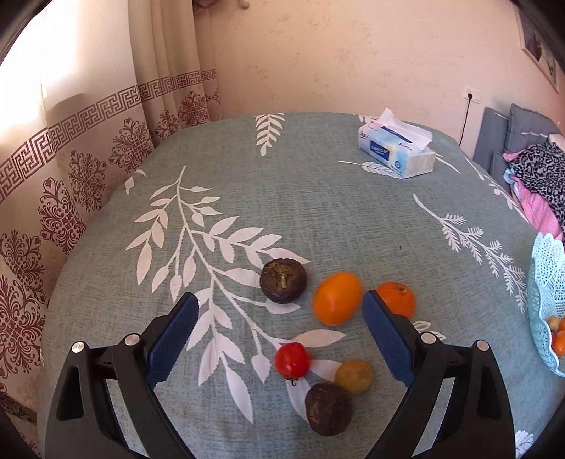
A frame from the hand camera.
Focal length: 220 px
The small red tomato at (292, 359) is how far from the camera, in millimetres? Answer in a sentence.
The z-distance from the camera to the small red tomato at (292, 359) is 124mm.

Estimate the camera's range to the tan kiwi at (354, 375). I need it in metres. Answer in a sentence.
The depth of the tan kiwi at (354, 375) is 0.113m.

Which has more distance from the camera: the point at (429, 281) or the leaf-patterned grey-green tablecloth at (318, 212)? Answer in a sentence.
Of the leaf-patterned grey-green tablecloth at (318, 212) and the point at (429, 281), the more remote from the camera is the leaf-patterned grey-green tablecloth at (318, 212).

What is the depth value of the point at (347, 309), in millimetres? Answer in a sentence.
The camera is separated from the point at (347, 309) by 149mm.

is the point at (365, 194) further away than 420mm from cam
nope

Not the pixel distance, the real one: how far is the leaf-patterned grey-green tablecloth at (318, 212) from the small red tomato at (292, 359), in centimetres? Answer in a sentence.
distance from the leaf-patterned grey-green tablecloth at (318, 212) to the small red tomato at (292, 359) is roughly 17.1cm

